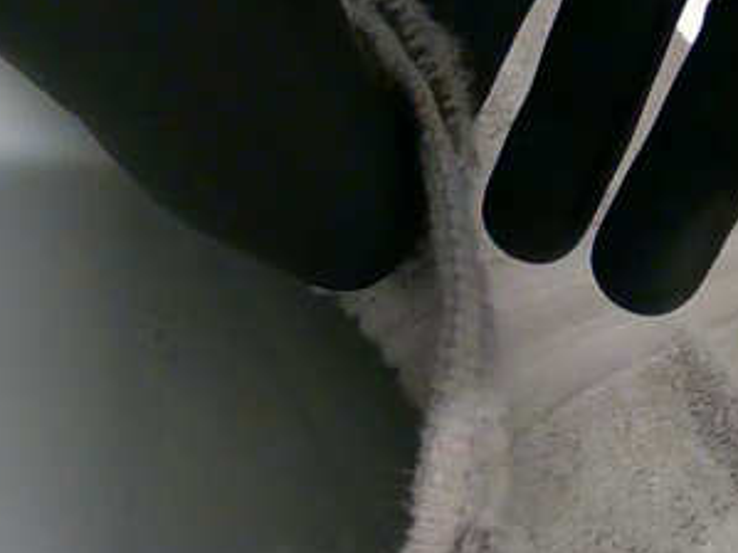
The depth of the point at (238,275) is 7 in.
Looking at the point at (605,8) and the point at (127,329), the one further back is the point at (127,329).
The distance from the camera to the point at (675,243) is 5 in.
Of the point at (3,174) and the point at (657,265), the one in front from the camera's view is the point at (657,265).
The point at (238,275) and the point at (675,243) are 3 in apart.
